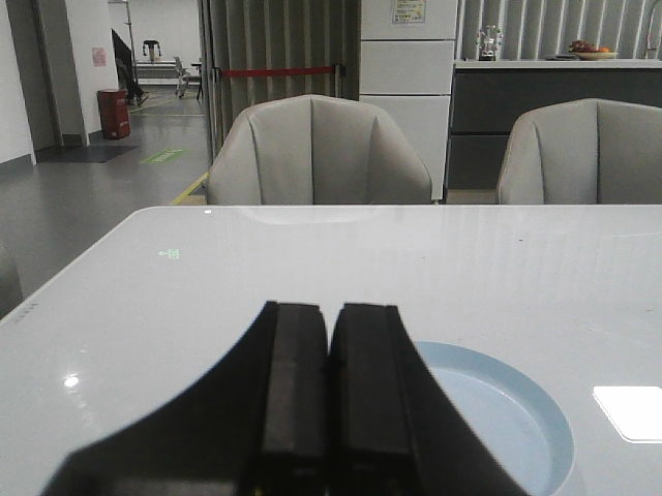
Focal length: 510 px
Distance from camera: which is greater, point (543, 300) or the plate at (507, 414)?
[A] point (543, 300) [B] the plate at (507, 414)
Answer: [A]
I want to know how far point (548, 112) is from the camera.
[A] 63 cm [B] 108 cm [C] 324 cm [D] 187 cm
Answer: [B]
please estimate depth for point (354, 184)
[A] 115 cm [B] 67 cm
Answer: [A]
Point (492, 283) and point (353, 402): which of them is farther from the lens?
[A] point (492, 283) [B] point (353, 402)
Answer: [A]
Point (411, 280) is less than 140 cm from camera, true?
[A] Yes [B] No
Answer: [A]
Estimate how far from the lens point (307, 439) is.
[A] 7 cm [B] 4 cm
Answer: [A]
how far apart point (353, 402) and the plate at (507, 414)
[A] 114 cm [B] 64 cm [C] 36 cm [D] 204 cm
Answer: [C]
